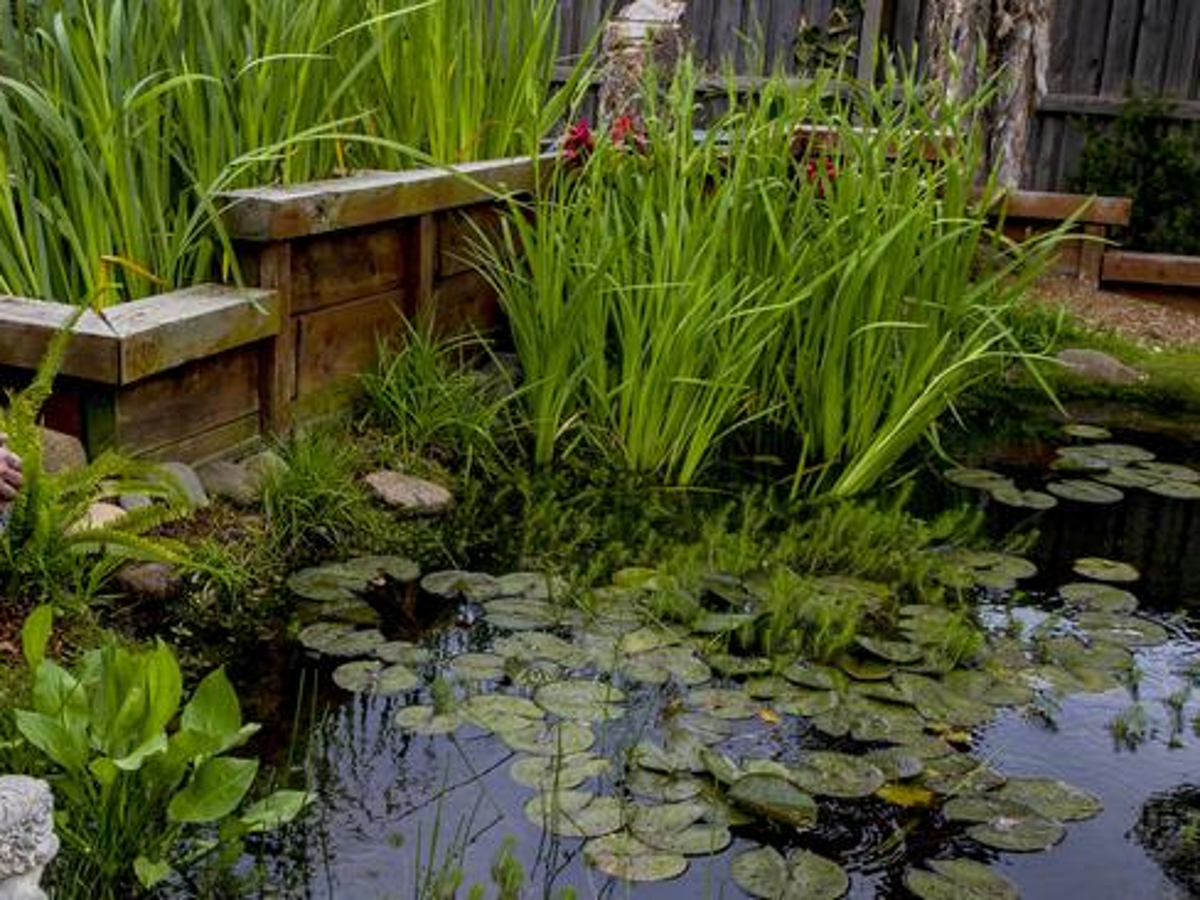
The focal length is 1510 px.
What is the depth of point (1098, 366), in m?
5.23
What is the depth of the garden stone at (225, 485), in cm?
359.9
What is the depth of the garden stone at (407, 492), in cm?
381.2
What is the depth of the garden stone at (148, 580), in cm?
314.1
